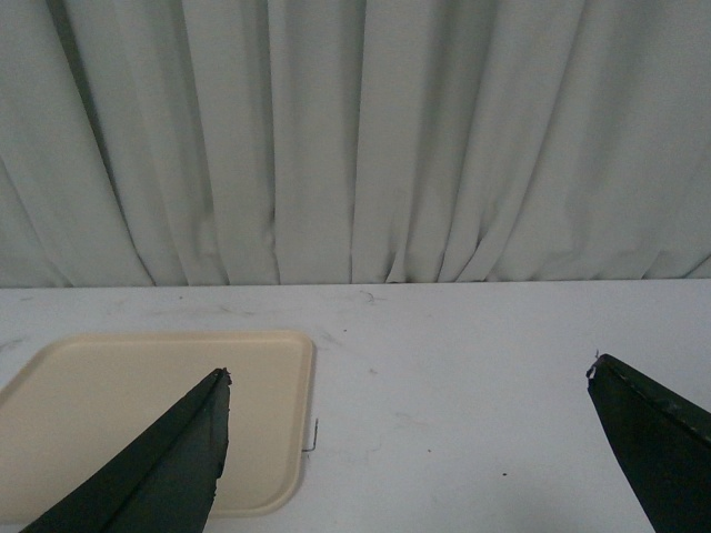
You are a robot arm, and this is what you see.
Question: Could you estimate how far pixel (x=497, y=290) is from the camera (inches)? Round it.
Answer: I'd say 24 in.

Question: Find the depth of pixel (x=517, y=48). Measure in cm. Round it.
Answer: About 42 cm from the camera.

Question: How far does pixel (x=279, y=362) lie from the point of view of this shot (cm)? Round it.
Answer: 48 cm from the camera.

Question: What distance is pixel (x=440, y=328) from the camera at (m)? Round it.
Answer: The camera is 0.54 m from pixel (x=440, y=328).

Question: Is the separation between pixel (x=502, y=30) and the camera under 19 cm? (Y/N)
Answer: N.

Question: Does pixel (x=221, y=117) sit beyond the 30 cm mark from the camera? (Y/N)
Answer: Y.

